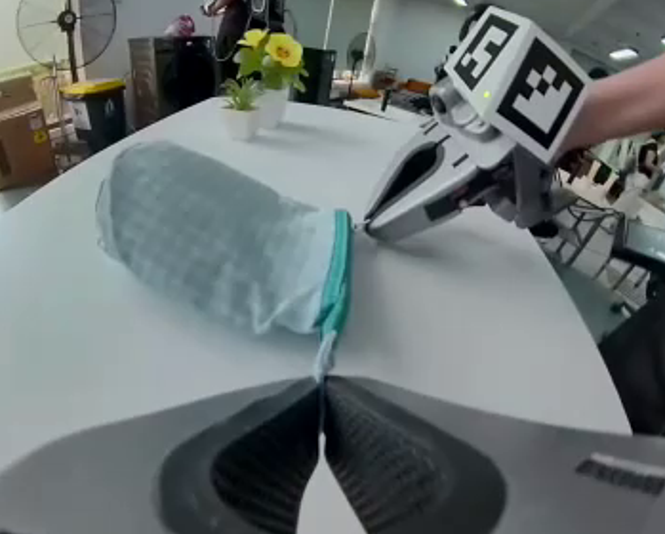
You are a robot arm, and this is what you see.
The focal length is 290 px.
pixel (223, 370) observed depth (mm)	151
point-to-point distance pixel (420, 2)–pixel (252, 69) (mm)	5906
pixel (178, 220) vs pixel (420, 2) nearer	pixel (178, 220)
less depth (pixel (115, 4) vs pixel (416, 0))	pixel (115, 4)
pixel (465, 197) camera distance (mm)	200
